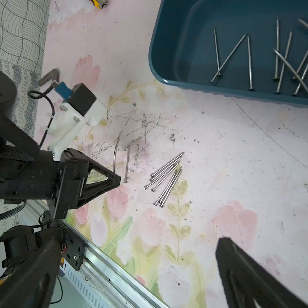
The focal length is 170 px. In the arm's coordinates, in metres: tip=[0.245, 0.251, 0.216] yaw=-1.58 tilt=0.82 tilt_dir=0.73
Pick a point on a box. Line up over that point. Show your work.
Box: at (161, 63)
Spot straight below the gripper: (215, 200)
Error right in the picture ≈ -0.064 m
Error up in the picture ≈ 0.199 m
Picture right, in the arm's axes = (cos(yaw), sin(yaw)) = (cos(-1.58), sin(-1.58)) = (-0.009, -1.000)
Picture up, in the arm's axes = (-sin(yaw), cos(yaw)) = (1.000, -0.009)
Move = error right * picture right + error up * picture up = -0.064 * (-0.009, -1.000) + 0.199 * (1.000, -0.009) = (0.200, 0.062) m
Goal = tip + move = (0.245, 0.251) + (0.200, 0.062) = (0.445, 0.313) m
Distance to move = sqrt(0.200^2 + 0.062^2) = 0.209 m
Lined up before the move (within 0.02 m)? 0.209 >= 0.02, so no
